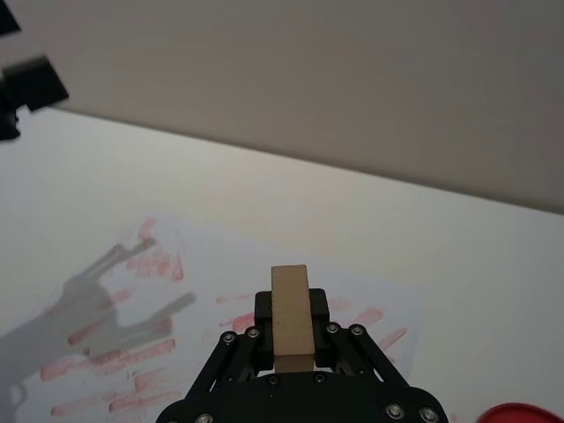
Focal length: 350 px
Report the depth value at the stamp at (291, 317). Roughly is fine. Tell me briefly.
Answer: The distance from the camera to the stamp at (291, 317) is 0.15m.
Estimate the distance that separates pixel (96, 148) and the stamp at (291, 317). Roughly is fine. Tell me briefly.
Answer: Taking depth into account, pixel (96, 148) and the stamp at (291, 317) are 0.44m apart.
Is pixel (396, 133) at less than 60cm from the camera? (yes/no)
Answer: Yes
